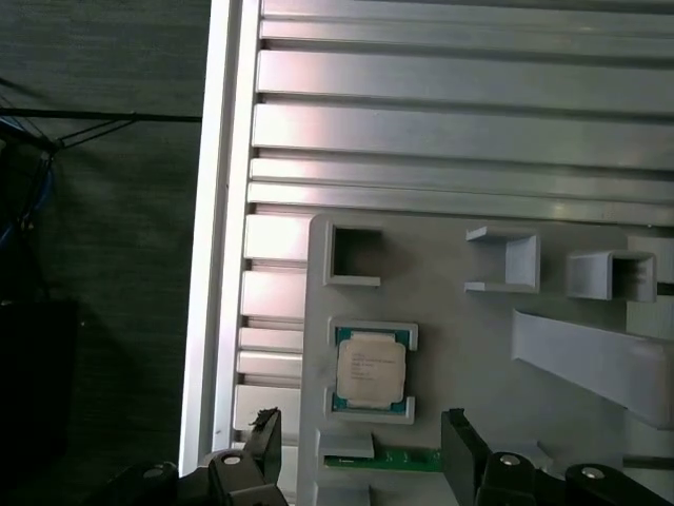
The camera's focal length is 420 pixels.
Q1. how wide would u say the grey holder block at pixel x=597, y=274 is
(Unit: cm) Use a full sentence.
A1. For the grey holder block at pixel x=597, y=274, the width is 2.9 cm.

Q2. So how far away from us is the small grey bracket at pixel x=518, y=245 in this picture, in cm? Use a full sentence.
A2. The distance between the lens and the small grey bracket at pixel x=518, y=245 is 26.3 cm.

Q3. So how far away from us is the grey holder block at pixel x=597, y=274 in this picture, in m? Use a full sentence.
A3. The grey holder block at pixel x=597, y=274 sits 0.251 m from the camera.

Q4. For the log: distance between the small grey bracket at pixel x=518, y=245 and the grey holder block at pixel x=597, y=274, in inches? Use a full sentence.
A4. The estimated distance from the grey holder block at pixel x=597, y=274 to the small grey bracket at pixel x=518, y=245 is 1.9 in.

